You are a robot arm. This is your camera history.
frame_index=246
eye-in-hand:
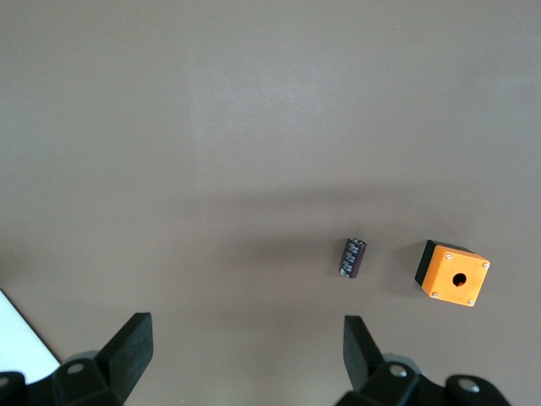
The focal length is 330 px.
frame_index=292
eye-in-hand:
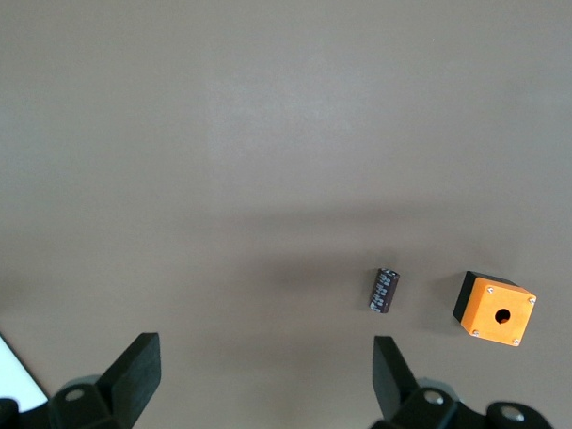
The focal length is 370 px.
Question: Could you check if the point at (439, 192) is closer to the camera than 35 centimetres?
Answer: no

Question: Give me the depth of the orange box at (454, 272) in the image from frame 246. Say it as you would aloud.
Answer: forty-nine centimetres

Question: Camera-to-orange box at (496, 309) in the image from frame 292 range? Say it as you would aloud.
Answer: forty-nine centimetres

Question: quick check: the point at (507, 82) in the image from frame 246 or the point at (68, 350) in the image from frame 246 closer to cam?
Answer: the point at (507, 82) in the image from frame 246

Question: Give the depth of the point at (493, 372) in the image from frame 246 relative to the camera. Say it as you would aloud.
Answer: fifty-nine centimetres

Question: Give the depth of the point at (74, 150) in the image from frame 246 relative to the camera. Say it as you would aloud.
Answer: fifty-four centimetres

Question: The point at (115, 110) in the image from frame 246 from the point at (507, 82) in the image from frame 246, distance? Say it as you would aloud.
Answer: sixty-one centimetres

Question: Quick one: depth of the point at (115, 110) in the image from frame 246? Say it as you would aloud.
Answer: fifty-three centimetres

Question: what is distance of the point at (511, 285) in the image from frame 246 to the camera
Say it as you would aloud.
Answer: fifty-six centimetres

